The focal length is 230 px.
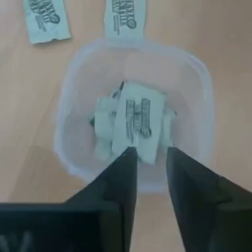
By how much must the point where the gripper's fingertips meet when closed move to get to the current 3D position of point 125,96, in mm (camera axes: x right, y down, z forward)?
(-12, -41, 63)

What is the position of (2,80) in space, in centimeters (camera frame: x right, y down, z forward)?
(-9.8, -3.6, 17.9)

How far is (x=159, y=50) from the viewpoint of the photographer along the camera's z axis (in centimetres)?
19.2

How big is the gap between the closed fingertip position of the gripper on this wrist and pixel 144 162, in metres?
0.054

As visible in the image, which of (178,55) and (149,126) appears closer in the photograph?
(149,126)

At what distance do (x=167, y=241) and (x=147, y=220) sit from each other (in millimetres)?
21

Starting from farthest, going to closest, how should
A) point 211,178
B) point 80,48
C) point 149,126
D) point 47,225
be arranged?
point 80,48, point 149,126, point 211,178, point 47,225

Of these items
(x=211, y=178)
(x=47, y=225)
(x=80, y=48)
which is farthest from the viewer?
(x=80, y=48)

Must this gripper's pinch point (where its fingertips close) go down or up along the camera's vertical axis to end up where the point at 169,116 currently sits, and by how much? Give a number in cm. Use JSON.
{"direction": "up", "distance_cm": 2.6}

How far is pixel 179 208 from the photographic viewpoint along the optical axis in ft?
0.284

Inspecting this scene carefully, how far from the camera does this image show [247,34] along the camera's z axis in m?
0.201

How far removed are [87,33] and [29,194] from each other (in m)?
0.136

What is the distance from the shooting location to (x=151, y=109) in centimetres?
17.2

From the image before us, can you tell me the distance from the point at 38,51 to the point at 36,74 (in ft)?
0.066

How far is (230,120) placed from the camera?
186mm

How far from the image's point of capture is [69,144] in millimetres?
174

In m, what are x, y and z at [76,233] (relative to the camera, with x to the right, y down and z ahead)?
(-0.007, 0.016, 0.033)

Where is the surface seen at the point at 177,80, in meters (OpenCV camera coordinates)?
(0.043, -0.038, 0.189)

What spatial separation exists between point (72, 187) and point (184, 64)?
0.445 feet

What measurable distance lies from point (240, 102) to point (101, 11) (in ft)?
0.469

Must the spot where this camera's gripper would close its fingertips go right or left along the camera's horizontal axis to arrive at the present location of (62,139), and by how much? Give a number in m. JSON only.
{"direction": "left", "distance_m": 0.060}

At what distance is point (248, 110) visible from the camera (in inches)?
7.40

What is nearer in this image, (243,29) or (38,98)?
(38,98)

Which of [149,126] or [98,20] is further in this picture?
[98,20]

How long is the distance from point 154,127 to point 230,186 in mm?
100

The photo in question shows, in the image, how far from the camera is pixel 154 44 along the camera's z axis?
0.193 metres

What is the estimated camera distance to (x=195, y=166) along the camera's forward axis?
0.085 meters
